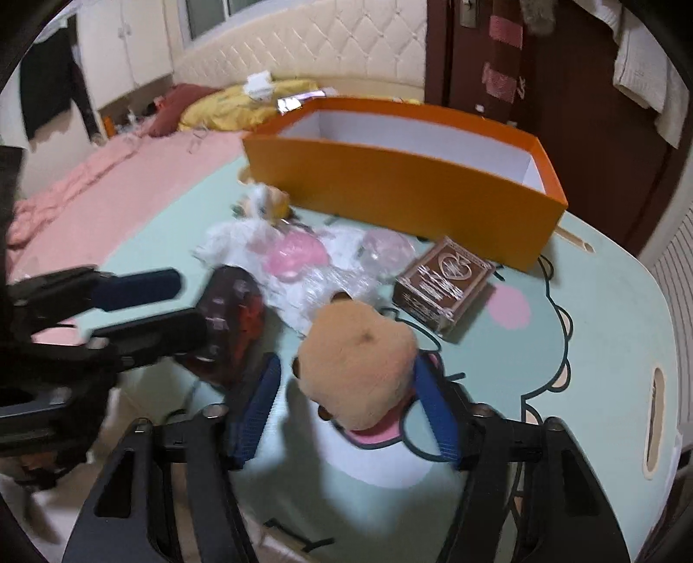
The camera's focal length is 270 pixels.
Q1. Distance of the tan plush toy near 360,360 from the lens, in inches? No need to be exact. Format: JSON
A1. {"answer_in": 4}

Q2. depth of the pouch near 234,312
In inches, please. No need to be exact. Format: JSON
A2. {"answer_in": 5}

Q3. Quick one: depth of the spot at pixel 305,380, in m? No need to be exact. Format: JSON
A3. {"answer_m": 0.10}

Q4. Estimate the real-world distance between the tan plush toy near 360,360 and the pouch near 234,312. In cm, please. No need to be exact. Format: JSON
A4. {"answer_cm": 6}

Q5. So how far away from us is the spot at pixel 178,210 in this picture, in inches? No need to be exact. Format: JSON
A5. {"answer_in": 9}

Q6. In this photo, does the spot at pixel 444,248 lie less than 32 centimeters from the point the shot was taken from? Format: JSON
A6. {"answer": true}

